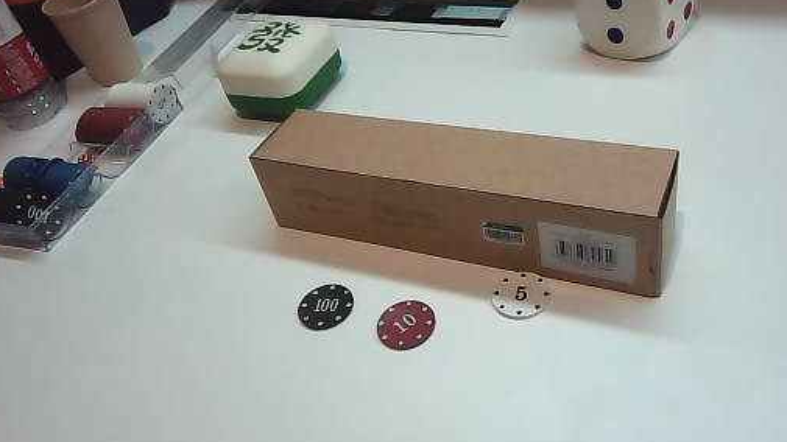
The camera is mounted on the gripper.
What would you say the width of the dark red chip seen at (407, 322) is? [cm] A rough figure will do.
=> Something like 4 cm.
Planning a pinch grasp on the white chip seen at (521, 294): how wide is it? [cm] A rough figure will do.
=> I'd estimate 4 cm.
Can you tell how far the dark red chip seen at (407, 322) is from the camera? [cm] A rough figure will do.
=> The depth is 46 cm.
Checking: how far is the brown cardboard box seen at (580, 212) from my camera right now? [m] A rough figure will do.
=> Depth: 0.42 m.
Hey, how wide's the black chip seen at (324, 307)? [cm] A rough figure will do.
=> 4 cm, roughly.
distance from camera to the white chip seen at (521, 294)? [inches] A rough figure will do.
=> It's 18 in away.
